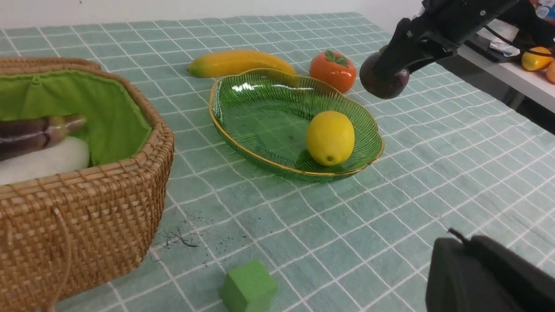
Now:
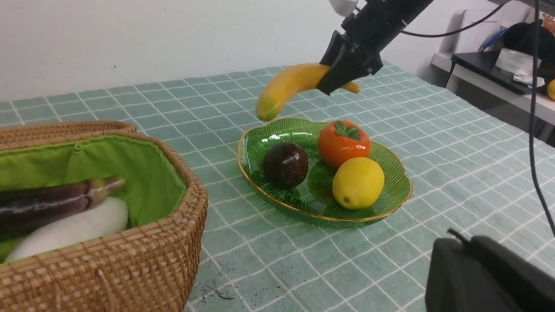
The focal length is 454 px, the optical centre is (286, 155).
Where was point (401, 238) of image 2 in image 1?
[369, 194]
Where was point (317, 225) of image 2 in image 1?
[286, 178]
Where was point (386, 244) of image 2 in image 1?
[354, 200]
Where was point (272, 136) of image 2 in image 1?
[247, 86]
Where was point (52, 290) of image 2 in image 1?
[3, 226]
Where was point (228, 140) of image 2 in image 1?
[199, 88]
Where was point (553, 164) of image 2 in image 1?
[521, 131]
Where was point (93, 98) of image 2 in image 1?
[56, 34]
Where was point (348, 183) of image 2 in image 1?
[320, 138]
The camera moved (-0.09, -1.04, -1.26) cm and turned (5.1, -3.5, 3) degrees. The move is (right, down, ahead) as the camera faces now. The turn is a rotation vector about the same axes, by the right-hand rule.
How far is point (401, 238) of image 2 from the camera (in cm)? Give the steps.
In image 1: (369, 194)
Lens distortion: small
Corrected for the turn = (369, 194) rotated by (-5.1, 3.5, -3) degrees = (402, 231)
Shift in y = 231 − 238 = -7 px, too small to triangulate
Estimated depth ≈ 58.4 cm
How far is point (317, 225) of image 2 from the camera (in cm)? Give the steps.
In image 1: (286, 178)
Lens distortion: small
Corrected for the turn = (286, 178) rotated by (-5.1, 3.5, -3) degrees = (316, 218)
Shift in y = 218 − 225 = -7 px, too small to triangulate
Estimated depth ≈ 57.2 cm
